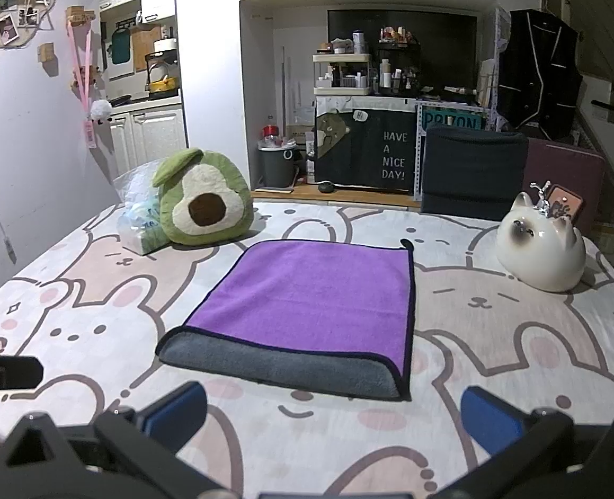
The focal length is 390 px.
**am i right that the spot at pixel (160,94) is further from camera than the spot at pixel (399,322)**
Yes.

**Tell me if the spot at pixel (247,158) is beyond 5 m from the camera.**
No.

**closer to camera: the spot at pixel (464,101) or the spot at pixel (43,439)?**
The spot at pixel (43,439).

**What distance separates the spot at pixel (588,29) from the camera?**
1.51 m.

**Give me the range from the camera to the spot at pixel (17,264).**
0.95 m.

